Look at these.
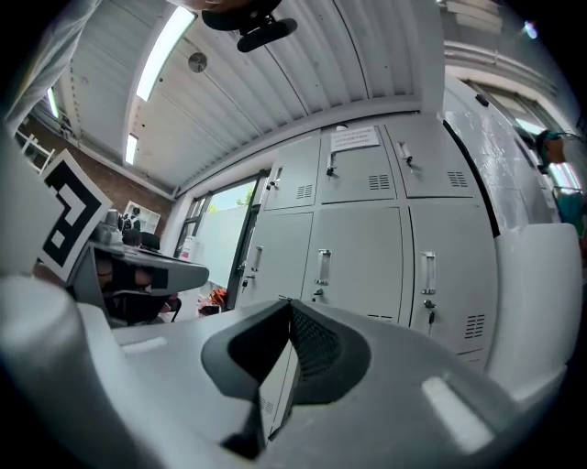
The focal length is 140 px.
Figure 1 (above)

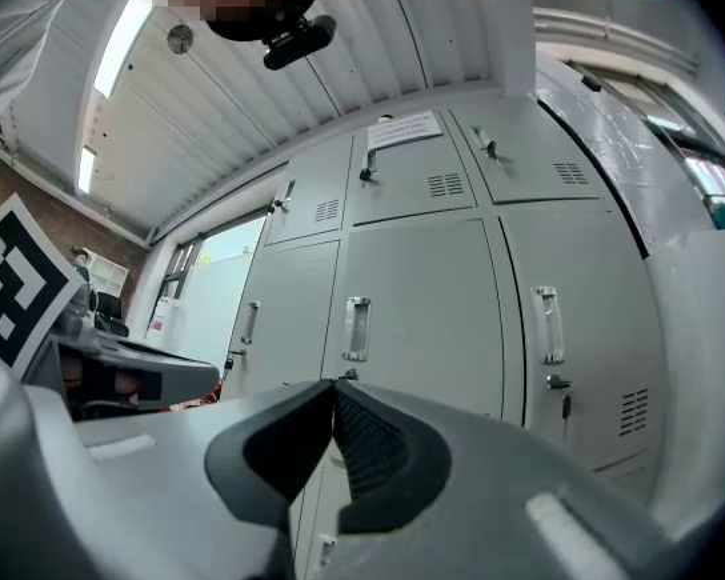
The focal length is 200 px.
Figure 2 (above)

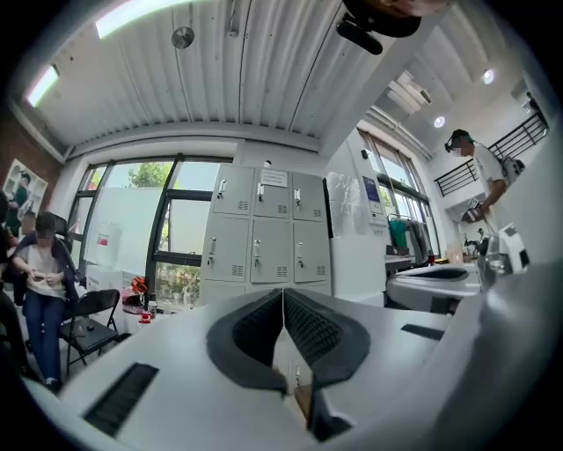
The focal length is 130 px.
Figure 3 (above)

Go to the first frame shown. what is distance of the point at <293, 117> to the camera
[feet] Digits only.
4.7
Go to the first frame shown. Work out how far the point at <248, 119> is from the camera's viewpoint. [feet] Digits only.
4.9
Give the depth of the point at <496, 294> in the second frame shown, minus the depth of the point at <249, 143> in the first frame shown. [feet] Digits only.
-5.0
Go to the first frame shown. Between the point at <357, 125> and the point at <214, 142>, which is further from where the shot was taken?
point at <214, 142>
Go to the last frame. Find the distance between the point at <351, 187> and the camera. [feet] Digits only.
4.1
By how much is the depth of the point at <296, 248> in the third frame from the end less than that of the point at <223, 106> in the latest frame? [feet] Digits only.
2.6
